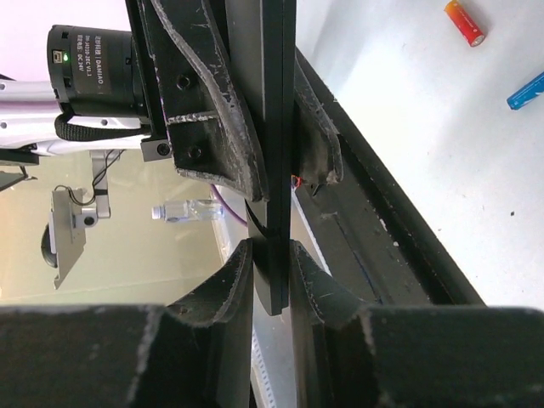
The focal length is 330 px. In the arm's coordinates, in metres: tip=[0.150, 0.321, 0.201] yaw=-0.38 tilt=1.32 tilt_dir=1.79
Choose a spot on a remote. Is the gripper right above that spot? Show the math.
Remote: pixel (274, 127)
Going straight down, the gripper lands at: (521, 233)
Offset right in the picture ~ 0.052 m, after correcting for the viewing angle (in raw pixels, the point is left of the landing spot)
Offset up in the picture ~ 0.037 m
Picture right, in the arm's axes = (cos(yaw), sin(yaw)) = (cos(-0.38), sin(-0.38)) = (0.929, -0.371)
Picture up, in the arm's axes = (-sin(yaw), cos(yaw)) = (0.371, 0.929)
Move = offset right * picture right + offset up * picture up = 0.052 * (0.929, -0.371) + 0.037 * (0.371, 0.929) = (0.062, 0.015) m
Goal = tip + move = (0.150, 0.321) + (0.062, 0.015) = (0.212, 0.336) m
Distance to move = sqrt(0.062**2 + 0.015**2) = 0.064 m
Lined up (within 0.02 m)? 0.064 >= 0.02, so no
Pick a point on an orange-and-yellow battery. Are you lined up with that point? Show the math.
Orange-and-yellow battery: pixel (465, 20)
Going straight down, the gripper lands at: (521, 233)
Offset right in the picture ~ -0.023 m
Offset up in the picture ~ 0.158 m
Picture right, in the arm's axes = (cos(yaw), sin(yaw)) = (cos(-0.38), sin(-0.38)) = (0.929, -0.371)
Picture up, in the arm's axes = (-sin(yaw), cos(yaw)) = (0.371, 0.929)
Move = offset right * picture right + offset up * picture up = -0.023 * (0.929, -0.371) + 0.158 * (0.371, 0.929) = (0.037, 0.155) m
Goal = tip + move = (0.150, 0.321) + (0.037, 0.155) = (0.187, 0.476) m
Distance to move = sqrt(0.037**2 + 0.155**2) = 0.159 m
Lined up (within 0.02 m)? 0.159 >= 0.02, so no
